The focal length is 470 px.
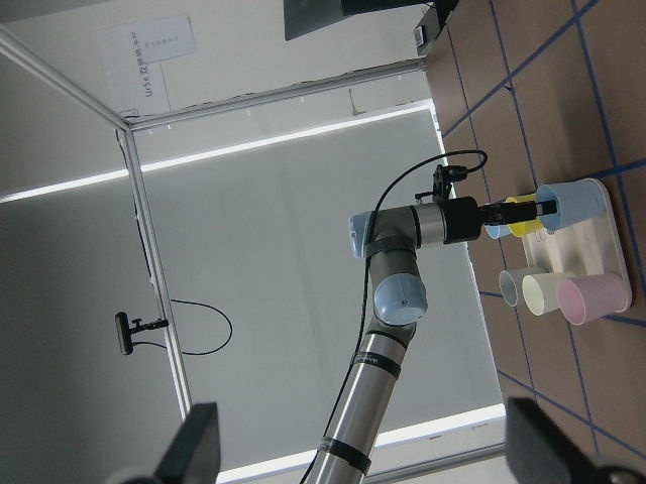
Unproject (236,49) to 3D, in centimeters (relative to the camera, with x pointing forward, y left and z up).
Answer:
(260.0, 49.0, 106.6)

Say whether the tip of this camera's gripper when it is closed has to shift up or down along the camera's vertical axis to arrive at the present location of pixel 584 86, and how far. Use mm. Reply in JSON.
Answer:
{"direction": "up", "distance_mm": 301}

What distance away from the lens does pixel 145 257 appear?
4.474 feet

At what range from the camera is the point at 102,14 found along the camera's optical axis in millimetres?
2600

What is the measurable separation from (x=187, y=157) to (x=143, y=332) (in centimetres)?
120.1

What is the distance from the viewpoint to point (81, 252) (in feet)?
7.969

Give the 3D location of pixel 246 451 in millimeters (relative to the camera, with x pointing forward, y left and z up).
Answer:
(2423, 404, -1082)

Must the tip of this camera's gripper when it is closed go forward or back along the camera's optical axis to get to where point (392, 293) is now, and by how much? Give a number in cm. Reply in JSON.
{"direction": "forward", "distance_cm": 51.3}

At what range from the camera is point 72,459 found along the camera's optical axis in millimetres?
2429

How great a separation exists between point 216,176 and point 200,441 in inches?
94.55

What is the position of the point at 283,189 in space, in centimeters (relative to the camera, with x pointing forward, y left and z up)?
(243.6, 21.8, 27.5)

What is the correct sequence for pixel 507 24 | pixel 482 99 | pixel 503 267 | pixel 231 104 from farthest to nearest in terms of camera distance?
pixel 231 104 > pixel 503 267 > pixel 482 99 > pixel 507 24

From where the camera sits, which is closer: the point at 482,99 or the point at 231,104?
the point at 482,99

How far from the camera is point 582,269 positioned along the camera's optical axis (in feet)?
2.772

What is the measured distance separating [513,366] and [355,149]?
1.467 m

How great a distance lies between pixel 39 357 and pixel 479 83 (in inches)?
97.57

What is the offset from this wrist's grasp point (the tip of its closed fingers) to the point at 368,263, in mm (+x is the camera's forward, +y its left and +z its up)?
(572, -57, 24)

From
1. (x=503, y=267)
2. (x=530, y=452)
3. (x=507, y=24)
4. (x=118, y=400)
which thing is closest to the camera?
(x=530, y=452)

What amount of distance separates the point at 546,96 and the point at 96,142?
2.258 m

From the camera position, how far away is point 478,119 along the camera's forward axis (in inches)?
44.84

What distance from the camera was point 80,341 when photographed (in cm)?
242.9

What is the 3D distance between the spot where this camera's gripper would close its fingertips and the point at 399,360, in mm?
589

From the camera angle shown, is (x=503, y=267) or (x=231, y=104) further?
(x=231, y=104)

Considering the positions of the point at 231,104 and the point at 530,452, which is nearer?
the point at 530,452

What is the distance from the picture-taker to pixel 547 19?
0.780 metres

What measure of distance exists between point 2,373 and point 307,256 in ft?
5.594

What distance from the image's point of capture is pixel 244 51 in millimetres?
2600
